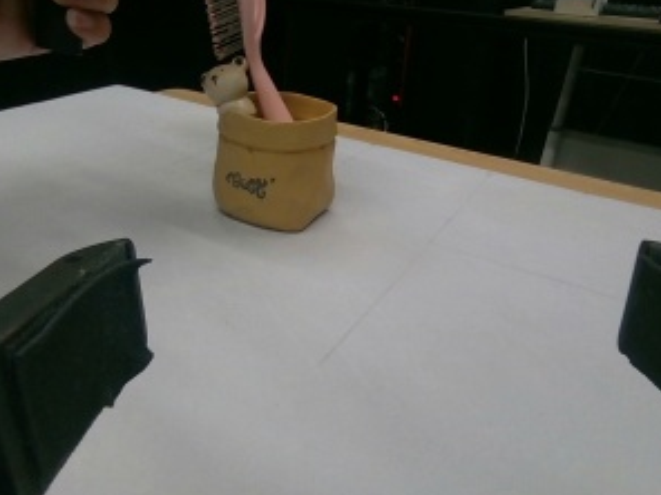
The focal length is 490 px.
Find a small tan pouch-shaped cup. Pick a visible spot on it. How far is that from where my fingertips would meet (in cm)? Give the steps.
Where the fingertips would meet: pixel (378, 280), depth ≈ 11.2 cm
Small tan pouch-shaped cup: pixel (273, 179), depth ≈ 30.5 cm
Ahead = object depth - fingertip depth = 30.5 - 11.2 = 19.3 cm
Right of the fingertips ≈ -5.0 cm
Down from the fingertips ≈ -4.9 cm
Straight-line distance = √(ahead² + right² + down²) = √(19.3² + (-5.0)² + (-4.9)²) = 20.5 cm
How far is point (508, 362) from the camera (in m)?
0.227
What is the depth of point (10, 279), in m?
0.269
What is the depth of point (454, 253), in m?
0.311
